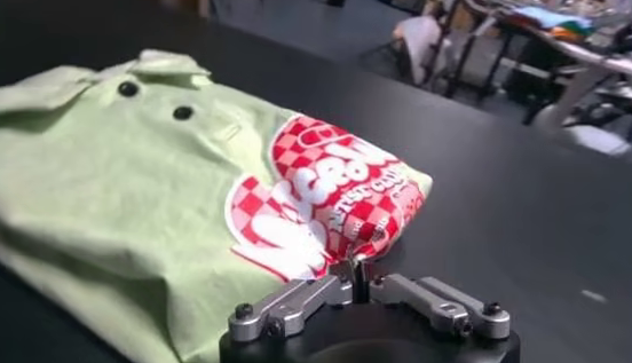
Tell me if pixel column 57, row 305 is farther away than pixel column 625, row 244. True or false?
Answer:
False.
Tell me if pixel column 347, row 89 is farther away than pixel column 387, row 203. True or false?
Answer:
True.
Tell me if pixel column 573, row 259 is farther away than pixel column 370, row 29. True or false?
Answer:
False.
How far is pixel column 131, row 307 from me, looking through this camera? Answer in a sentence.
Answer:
By my estimate, pixel column 131, row 307 is 183 mm from the camera.
